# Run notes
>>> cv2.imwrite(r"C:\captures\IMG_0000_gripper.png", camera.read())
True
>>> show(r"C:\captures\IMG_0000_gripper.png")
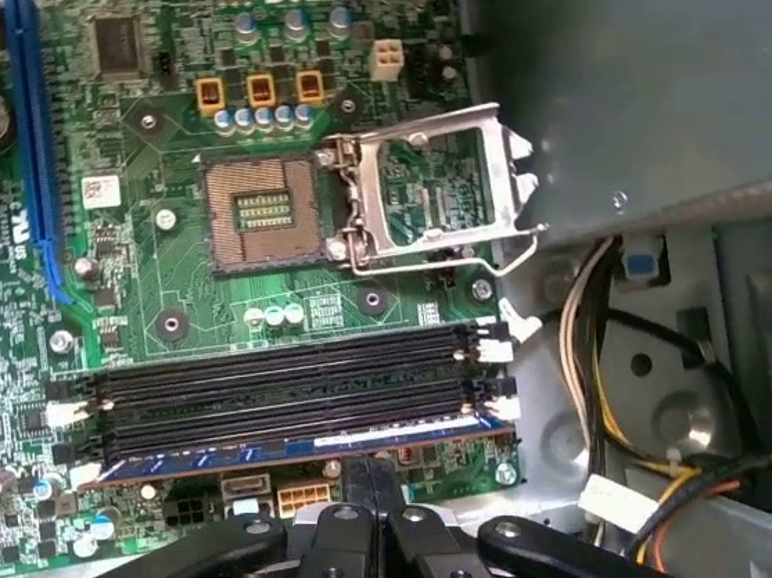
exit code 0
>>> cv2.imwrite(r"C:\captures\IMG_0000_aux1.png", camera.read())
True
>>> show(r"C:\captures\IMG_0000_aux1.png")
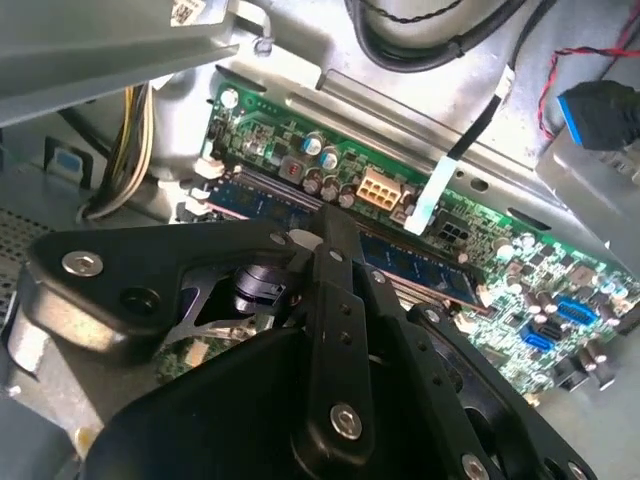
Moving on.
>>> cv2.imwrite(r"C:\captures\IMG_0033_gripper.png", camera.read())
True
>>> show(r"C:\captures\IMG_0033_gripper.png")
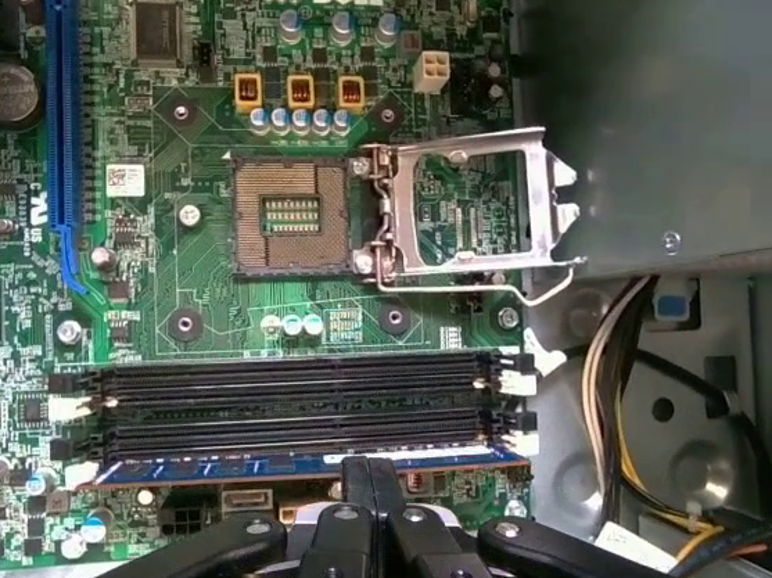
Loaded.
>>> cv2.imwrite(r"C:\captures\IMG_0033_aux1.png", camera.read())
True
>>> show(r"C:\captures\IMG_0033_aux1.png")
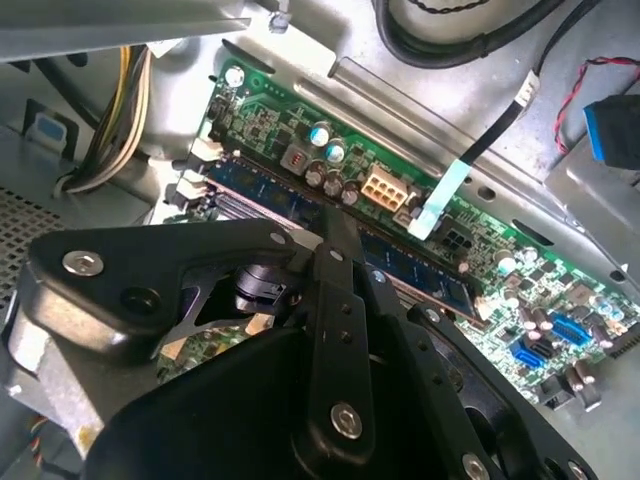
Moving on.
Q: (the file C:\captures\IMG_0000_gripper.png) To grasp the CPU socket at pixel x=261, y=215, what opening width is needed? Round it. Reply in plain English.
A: About 4 cm across.
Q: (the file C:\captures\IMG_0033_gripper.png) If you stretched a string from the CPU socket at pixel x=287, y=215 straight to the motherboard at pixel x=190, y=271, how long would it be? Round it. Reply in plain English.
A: approx 4 cm
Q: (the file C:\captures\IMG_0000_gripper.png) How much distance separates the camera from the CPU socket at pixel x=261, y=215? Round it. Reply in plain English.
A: Its depth is about 20 cm.
